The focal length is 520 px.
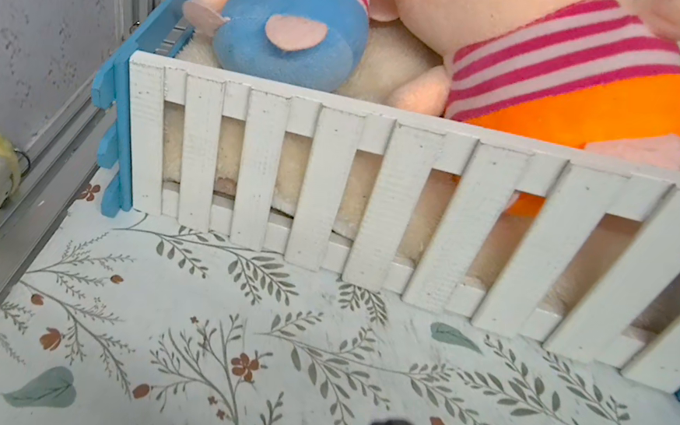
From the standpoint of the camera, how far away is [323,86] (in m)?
0.305

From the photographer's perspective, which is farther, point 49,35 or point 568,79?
point 49,35

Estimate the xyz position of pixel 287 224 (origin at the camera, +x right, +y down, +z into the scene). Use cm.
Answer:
(-3.0, 0.6, 29.6)

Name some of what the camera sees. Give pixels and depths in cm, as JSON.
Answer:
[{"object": "blue-and-white crib", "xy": [481, 207], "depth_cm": 26.8}]

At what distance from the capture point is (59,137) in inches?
14.21

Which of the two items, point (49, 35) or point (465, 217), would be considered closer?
point (465, 217)

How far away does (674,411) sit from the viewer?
12.11 inches

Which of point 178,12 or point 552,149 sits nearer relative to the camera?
point 552,149

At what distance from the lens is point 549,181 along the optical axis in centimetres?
25.8

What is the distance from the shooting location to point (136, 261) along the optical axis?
27.5cm

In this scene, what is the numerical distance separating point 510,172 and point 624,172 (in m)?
0.036

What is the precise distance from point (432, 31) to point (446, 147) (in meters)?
0.089

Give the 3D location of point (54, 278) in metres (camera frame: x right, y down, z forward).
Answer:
(-0.149, 0.036, 0.253)

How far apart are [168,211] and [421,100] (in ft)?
0.494

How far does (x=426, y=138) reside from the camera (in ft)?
0.827

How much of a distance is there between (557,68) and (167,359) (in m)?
0.217

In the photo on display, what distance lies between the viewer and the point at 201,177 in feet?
0.938

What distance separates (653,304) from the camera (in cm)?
29.8
